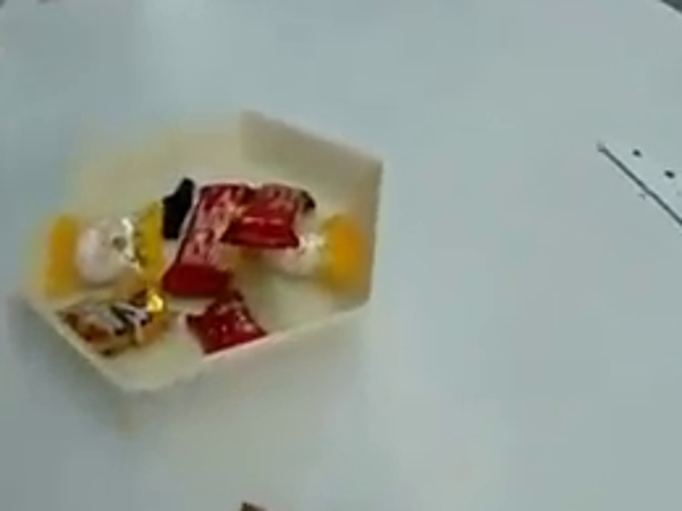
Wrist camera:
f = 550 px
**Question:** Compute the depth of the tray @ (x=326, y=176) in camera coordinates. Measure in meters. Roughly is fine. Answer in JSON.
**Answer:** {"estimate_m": 0.35}

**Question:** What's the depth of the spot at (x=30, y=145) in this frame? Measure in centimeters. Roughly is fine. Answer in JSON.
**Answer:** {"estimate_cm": 42}

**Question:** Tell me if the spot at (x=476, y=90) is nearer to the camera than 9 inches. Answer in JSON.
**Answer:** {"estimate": false}

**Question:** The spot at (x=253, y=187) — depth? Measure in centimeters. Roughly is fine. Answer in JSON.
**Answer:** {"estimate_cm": 34}

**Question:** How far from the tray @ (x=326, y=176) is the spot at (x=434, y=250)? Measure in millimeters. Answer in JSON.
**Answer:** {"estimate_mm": 82}

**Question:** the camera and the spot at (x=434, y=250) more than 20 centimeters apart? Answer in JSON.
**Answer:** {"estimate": true}

